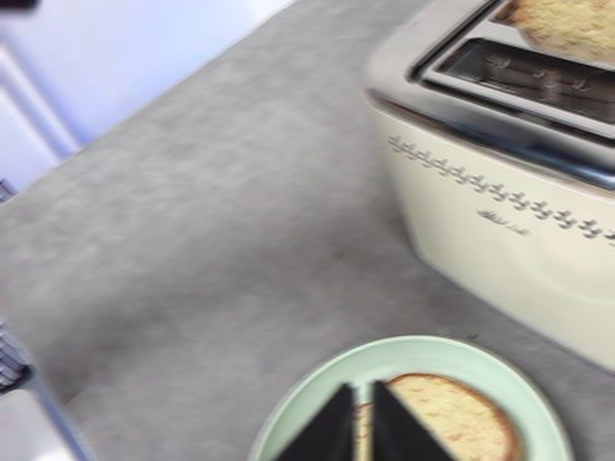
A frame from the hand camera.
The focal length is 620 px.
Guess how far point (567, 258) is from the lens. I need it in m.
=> 0.323
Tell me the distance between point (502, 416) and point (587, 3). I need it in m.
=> 0.240
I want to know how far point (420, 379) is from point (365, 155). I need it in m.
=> 0.272
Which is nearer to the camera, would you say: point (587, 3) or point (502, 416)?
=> point (587, 3)
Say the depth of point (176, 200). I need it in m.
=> 0.673
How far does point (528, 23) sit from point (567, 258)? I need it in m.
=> 0.133
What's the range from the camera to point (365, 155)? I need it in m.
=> 0.619
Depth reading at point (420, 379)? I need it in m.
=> 0.411
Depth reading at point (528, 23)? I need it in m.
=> 0.346
